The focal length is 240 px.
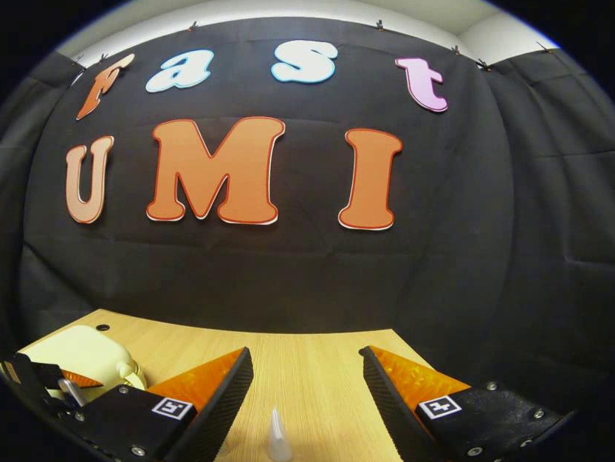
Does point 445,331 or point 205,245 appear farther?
point 445,331

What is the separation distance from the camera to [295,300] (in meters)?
0.641

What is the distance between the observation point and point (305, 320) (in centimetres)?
66.4

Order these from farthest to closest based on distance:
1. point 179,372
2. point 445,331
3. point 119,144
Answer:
1. point 445,331
2. point 119,144
3. point 179,372

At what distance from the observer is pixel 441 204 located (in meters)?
0.634

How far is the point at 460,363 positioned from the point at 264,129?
3.492ft

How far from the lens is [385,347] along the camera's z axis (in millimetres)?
595

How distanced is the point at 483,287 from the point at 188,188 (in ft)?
3.050

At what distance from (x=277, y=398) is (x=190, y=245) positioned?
47.2 cm

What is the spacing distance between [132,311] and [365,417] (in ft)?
2.514

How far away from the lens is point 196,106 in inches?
20.63

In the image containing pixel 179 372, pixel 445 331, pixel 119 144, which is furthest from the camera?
pixel 445 331

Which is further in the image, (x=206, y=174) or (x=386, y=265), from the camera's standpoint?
(x=386, y=265)

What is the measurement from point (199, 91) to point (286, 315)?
31.07 inches

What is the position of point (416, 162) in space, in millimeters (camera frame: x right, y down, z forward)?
(313, -229, 610)

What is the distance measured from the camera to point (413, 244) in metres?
0.641

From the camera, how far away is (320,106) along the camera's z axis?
0.561 meters

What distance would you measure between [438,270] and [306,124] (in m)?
0.621

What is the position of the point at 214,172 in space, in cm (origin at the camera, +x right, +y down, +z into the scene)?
(-22.9, -16.7, 54.4)

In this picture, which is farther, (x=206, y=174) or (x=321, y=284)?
(x=321, y=284)

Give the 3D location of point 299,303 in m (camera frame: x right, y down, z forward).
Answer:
(-0.023, 0.231, 0.644)

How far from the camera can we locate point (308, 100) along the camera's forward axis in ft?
1.824

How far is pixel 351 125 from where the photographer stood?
22.67 inches
